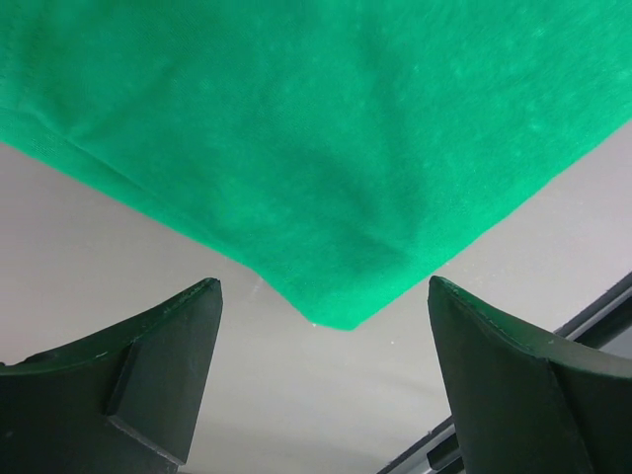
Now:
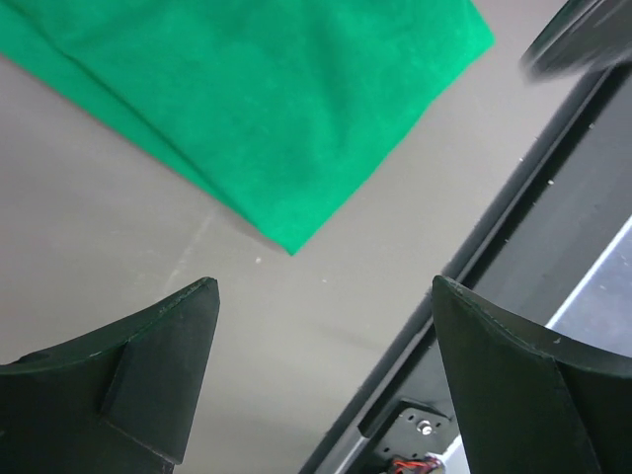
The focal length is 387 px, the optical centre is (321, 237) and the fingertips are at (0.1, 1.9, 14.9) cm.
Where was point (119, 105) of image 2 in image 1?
[140, 191]
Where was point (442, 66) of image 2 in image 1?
[583, 129]
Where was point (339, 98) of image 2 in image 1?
[408, 181]
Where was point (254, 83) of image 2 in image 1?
[291, 169]
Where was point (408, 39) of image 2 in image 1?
[528, 91]
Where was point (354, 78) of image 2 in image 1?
[433, 153]
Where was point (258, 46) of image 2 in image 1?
[295, 129]
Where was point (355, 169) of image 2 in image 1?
[430, 257]
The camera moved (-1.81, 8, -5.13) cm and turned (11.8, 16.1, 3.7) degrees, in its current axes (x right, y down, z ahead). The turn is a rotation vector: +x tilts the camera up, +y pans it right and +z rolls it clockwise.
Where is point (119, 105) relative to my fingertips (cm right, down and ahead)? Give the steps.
Match in image 1: (140, 191)
Lens distortion: small
Without the rotation = (140, 191) rotated by (-11.8, -16.1, -3.7) degrees = (-18, 289)
Disparity in y = 289 - 105 = 184 px
Pixels from centre = 289 - 237 = 52 px
Depth = (focal length · move down - pixels from centre · move ahead) / disparity = (387 · 8 - 52 · (-5.13)) / 184 = (3096 - (-266.76)) / 184 = 3362.76 / 184 = 18.3 cm
Right of the camera = (x - centre x) · depth / focal length = (119 - 321) · 18.3 / 387 = -9.6 cm
Down from the camera = (y - centre y) · depth / focal length = (105 - 237) · 18.3 / 387 = -6.2 cm
From the fingertips = (right, down, depth) - fingertips = (-9.6, -6.2, 18.3) - (0.1, 1.9, 14.9) = (-9.7, -8.1, 3.4) cm
Is that point where the fingertips would close? no
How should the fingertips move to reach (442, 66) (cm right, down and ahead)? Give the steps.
Match in image 1: (583, 129)
Lens distortion: small
Without the rotation = (583, 129) rotated by (-11.8, -16.1, -3.7) degrees = (437, 209)
Disparity in y = 209 - 66 = 143 px
Pixels from centre = 209 - 237 = -28 px
Depth = (focal length · move down - pixels from centre · move ahead) / disparity = (387 · 8 - (-28) · (-5.13)) / 143 = (3096 - 143.64) / 143 = 2952.36 / 143 = 20.6 cm
Right of the camera = (x - centre x) · depth / focal length = (442 - 321) · 20.6 / 387 = 6.4 cm
Down from the camera = (y - centre y) · depth / focal length = (66 - 237) · 20.6 / 387 = -9.1 cm
From the fingertips = (right, down, depth) - fingertips = (6.4, -9.1, 20.6) - (0.1, 1.9, 14.9) = (6.3, -11.0, 5.7) cm
Is that point where the fingertips would close? no
